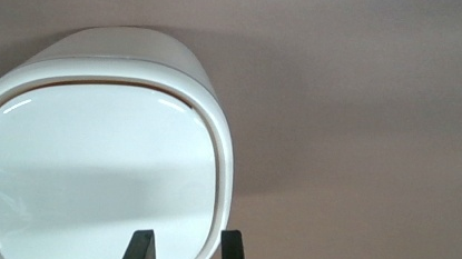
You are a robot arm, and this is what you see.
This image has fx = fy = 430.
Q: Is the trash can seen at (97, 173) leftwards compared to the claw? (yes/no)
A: Yes
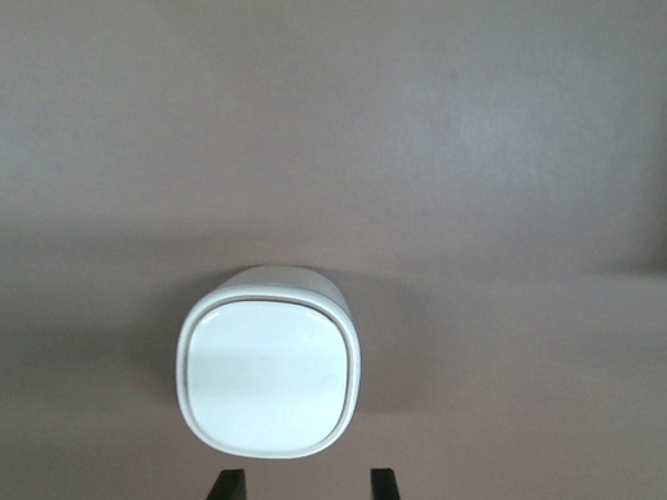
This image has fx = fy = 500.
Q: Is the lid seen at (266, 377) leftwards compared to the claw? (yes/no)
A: Yes
